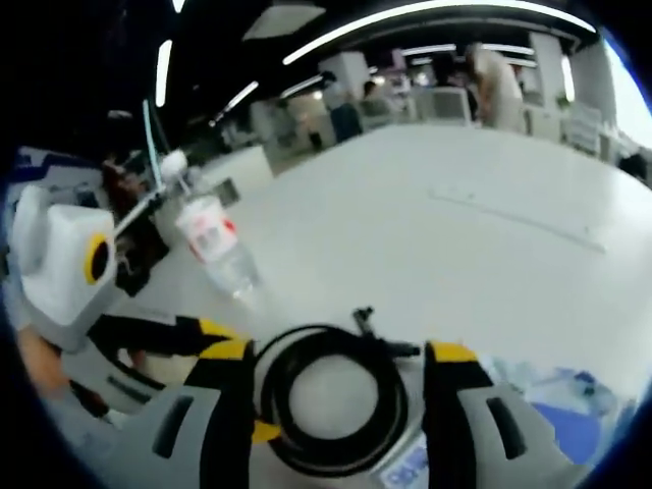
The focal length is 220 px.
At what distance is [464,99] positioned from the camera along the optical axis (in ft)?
3.79

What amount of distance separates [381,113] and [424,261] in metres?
2.65

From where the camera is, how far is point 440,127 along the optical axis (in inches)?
25.63

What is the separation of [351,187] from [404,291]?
10.01 inches

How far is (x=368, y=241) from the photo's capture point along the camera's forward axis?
251 mm

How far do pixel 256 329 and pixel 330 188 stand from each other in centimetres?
29.7

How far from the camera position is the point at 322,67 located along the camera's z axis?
11.983ft

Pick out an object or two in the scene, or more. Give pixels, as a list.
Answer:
- cable coil (392, 391)
- blue packet (572, 424)

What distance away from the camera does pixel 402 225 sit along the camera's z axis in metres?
0.26

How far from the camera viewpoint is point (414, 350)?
0.405 feet

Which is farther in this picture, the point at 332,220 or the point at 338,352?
the point at 332,220

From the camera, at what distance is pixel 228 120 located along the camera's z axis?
3.83 meters

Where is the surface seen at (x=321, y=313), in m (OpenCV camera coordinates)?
(-0.014, 0.059, 0.190)

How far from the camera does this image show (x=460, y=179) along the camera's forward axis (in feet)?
1.02

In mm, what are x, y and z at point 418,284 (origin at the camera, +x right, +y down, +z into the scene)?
(73, 33, 184)

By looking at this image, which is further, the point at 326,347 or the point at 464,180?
the point at 464,180

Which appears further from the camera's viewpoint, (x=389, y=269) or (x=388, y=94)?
(x=388, y=94)

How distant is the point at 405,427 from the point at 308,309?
13.5 cm
